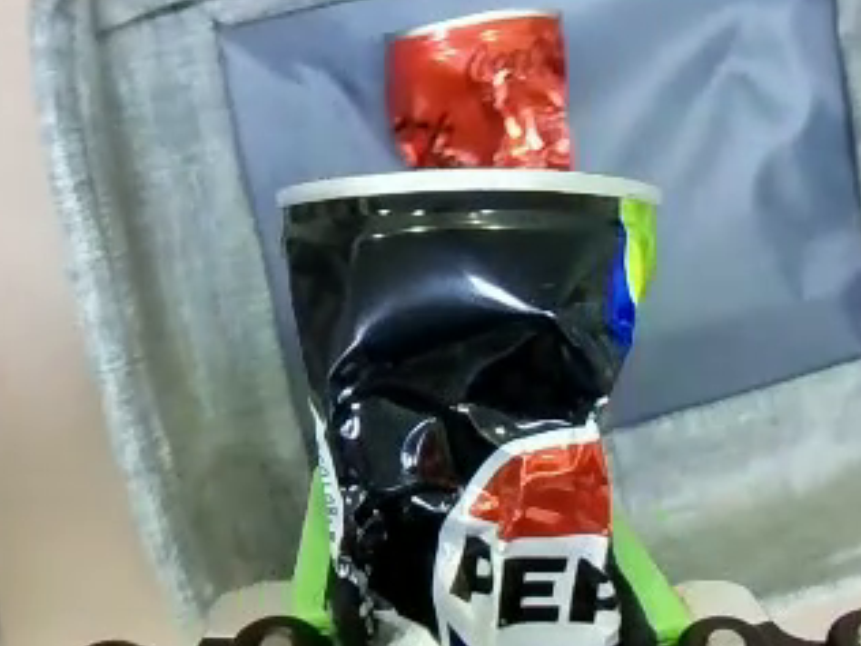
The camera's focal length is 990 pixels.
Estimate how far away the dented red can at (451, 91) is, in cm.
28.1
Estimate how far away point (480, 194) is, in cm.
11.0
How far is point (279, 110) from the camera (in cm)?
29.4
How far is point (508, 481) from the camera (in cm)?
10.9
